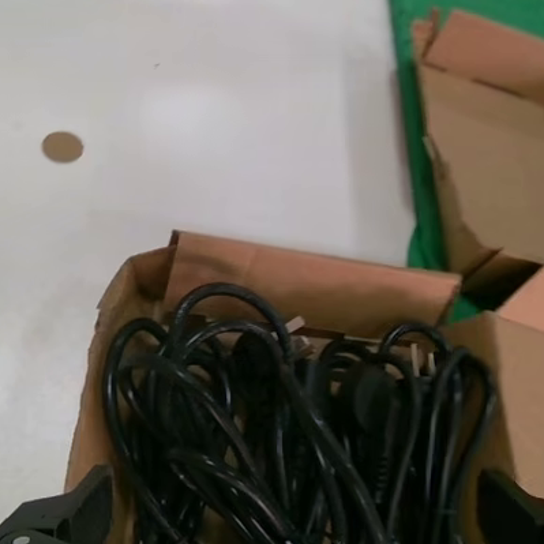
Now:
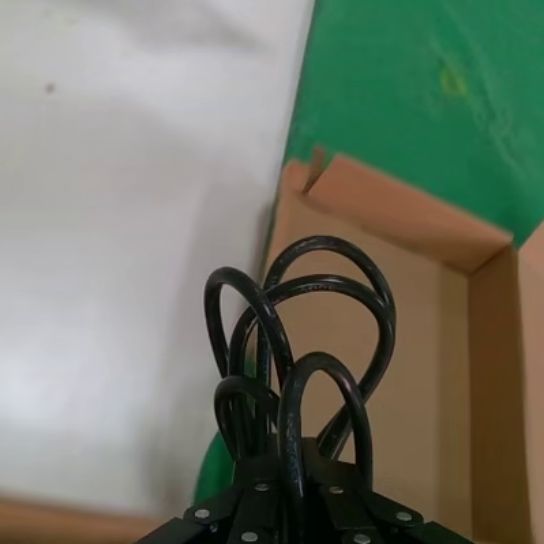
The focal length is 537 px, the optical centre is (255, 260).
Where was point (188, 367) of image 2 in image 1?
[371, 194]
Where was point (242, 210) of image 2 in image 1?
[373, 77]
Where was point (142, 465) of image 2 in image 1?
hidden
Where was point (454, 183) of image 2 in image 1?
hidden
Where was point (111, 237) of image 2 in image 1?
[279, 102]
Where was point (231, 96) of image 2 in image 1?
out of view
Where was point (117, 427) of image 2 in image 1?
[332, 240]
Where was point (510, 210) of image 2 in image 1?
out of view
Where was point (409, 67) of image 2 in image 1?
out of view
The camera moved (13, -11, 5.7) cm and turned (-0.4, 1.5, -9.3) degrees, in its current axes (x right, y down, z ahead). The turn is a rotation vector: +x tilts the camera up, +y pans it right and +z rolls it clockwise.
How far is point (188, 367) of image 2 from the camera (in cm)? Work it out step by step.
Same point in image 1: (371, 194)
Lens distortion: small
Without the rotation = (371, 194) rotated by (0.4, -1.5, 9.3) degrees = (366, 209)
Parallax in x = 366 − 188 = 178 px
Pixels from centre = 366 − 255 = 111 px
Depth = (focal length × move right − pixels from centre × move ahead) / parallax = (537 × 13 − 111 × 5.7) / 178 = (6981 − 632.7) / 178 = 6348.3 / 178 = 35.7 cm
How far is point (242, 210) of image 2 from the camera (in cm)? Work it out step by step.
Same point in image 1: (373, 77)
Lens distortion: small
Without the rotation = (373, 77) rotated by (0.4, -1.5, 9.3) degrees = (387, 94)
Parallax in x = 387 − 242 = 145 px
Pixels from centre = 387 − 255 = 132 px
Depth = (focal length × move right − pixels from centre × move ahead) / parallax = (537 × 13 − 132 × 5.7) / 145 = (6981 − 752.4) / 145 = 6228.6 / 145 = 43.0 cm
